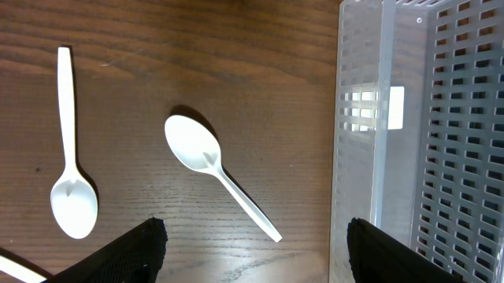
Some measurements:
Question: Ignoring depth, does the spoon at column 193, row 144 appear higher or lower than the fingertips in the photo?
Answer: higher

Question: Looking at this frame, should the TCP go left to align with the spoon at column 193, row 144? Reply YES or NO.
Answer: YES

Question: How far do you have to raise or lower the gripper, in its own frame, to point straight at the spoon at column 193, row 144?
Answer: 33 millimetres down

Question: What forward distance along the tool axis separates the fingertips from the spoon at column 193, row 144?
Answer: 139 millimetres

